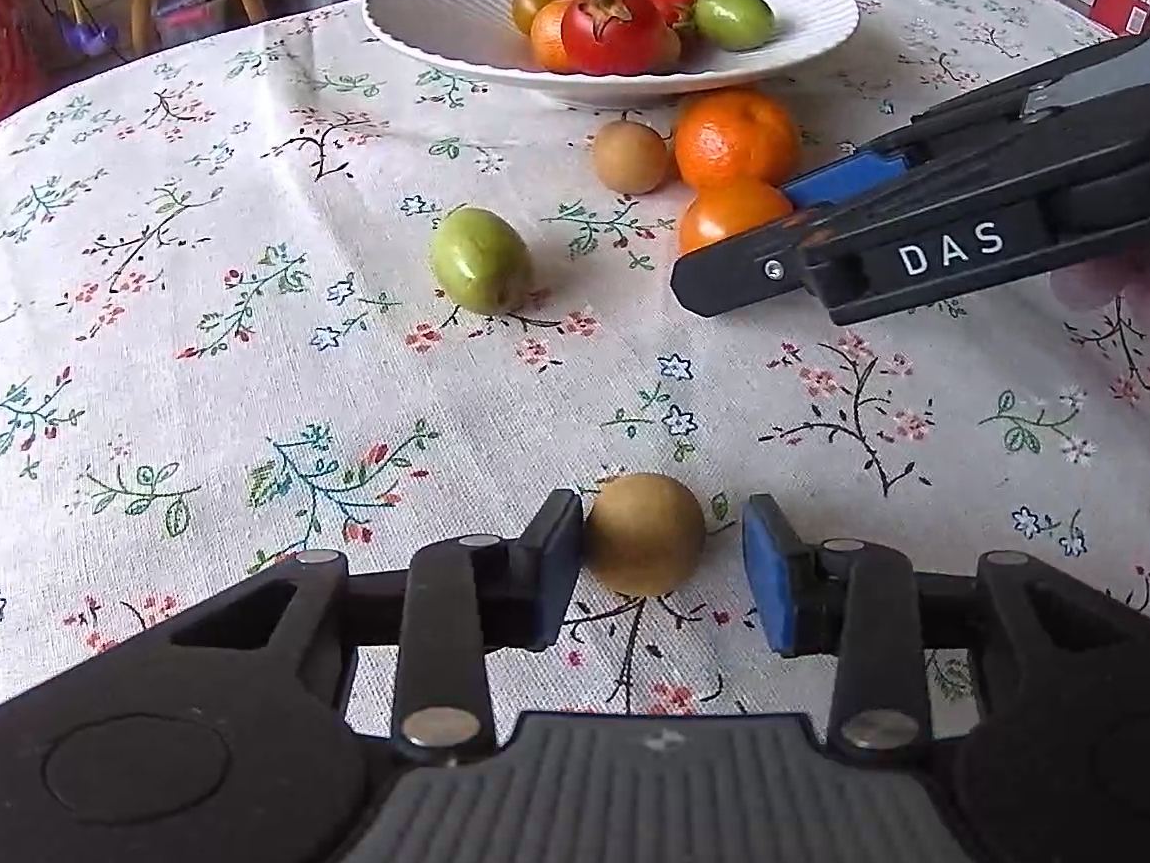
Is it false or true that the tangerine @ column 736, row 138 lies on the side of the green fruit @ column 478, row 258 opposite the right?
=> false
Explaining to a person looking back at the camera: is the tangerine @ column 736, row 138 on their left or right relative to the green fruit @ column 478, row 258?
=> left
